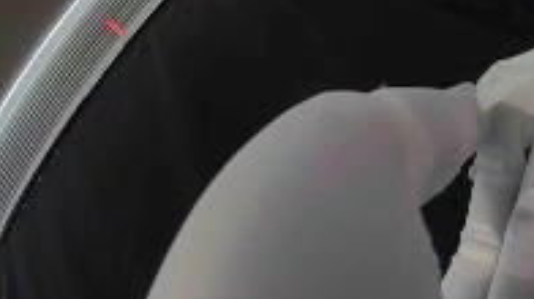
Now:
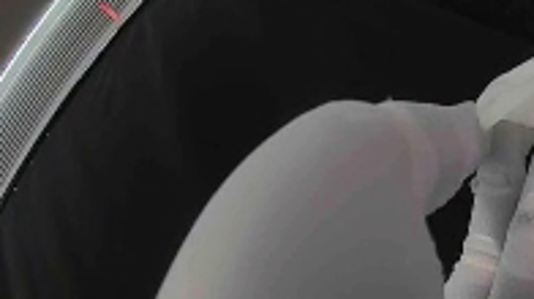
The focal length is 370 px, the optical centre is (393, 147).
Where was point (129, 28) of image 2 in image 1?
[135, 44]
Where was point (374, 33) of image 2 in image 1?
[379, 42]
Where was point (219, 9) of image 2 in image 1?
[224, 23]
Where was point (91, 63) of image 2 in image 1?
[97, 80]
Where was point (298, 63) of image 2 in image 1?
[303, 74]
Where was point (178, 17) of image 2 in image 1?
[183, 32]
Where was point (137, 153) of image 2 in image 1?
[145, 168]
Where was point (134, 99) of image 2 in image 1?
[141, 114]
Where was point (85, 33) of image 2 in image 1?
[91, 50]
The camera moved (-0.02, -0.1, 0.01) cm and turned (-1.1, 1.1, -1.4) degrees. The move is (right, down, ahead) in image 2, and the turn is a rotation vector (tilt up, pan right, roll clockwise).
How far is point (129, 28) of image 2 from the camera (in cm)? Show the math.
In image 1: (135, 44)
Lens distortion: too large to triangulate
Depth by eye ~ 112.2 cm
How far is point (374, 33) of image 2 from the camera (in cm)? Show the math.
In image 1: (379, 42)
Lens distortion: too large to triangulate
Depth by eye ~ 91.9 cm
